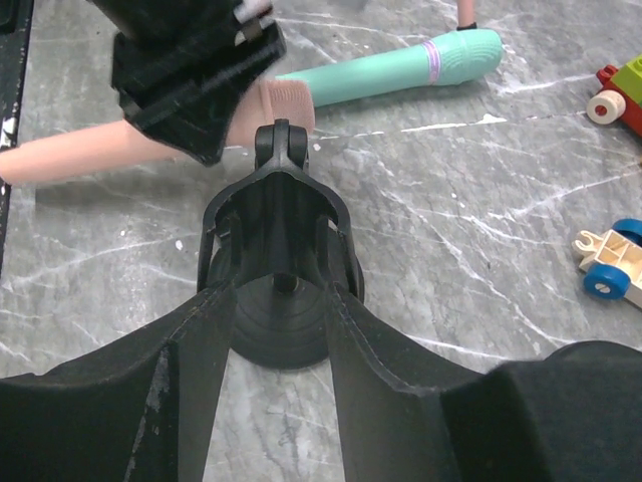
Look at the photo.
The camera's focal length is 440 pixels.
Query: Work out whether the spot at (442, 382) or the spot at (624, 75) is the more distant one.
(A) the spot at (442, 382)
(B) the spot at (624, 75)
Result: B
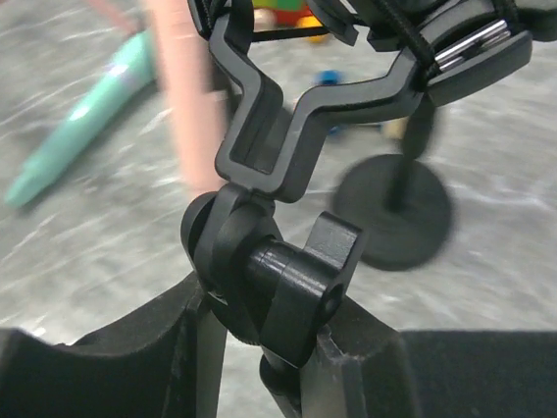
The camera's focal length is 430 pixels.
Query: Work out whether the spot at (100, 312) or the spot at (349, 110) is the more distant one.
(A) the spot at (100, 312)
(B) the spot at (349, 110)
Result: A
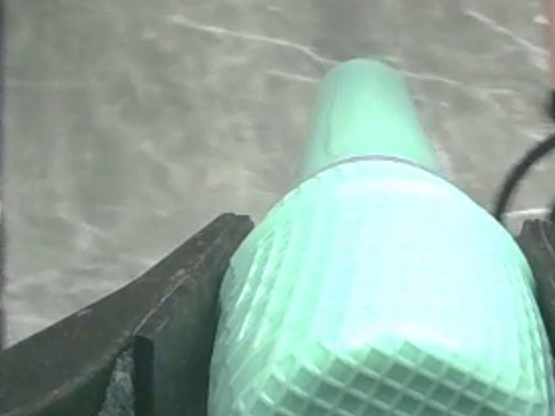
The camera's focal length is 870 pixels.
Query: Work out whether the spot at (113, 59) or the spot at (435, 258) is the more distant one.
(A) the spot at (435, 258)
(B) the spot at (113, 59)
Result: B
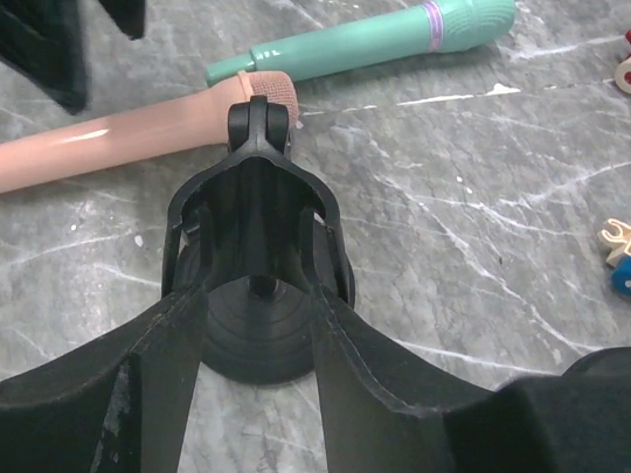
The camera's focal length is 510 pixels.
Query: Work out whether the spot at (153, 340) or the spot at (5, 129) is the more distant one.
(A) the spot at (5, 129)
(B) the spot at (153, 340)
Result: A
